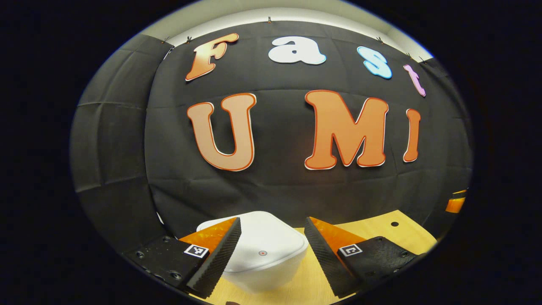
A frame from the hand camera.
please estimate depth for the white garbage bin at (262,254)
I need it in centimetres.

19.9 centimetres

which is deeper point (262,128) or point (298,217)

Point (298,217)

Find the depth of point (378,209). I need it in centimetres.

53.4 centimetres

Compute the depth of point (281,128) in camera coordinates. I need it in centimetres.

45.2 centimetres

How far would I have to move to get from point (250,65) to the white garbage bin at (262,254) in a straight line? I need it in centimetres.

67.2 centimetres

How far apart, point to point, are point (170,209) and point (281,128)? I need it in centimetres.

75.2 centimetres

